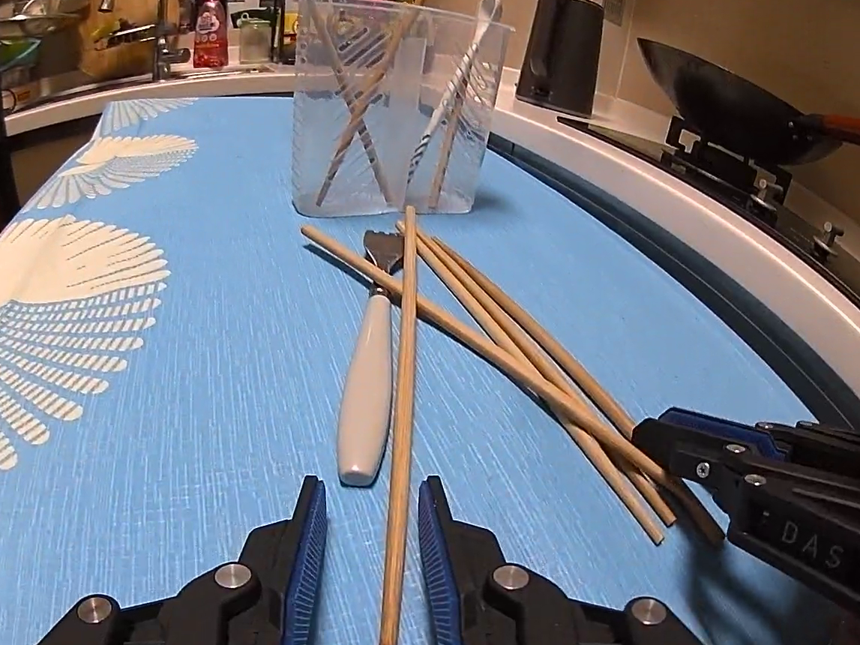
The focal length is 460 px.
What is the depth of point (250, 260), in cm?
25.0
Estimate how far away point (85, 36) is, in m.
0.84
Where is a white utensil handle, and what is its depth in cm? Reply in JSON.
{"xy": [363, 424], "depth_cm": 15.1}
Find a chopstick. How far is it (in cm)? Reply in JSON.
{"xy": [404, 391], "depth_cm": 17.0}
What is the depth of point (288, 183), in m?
0.35
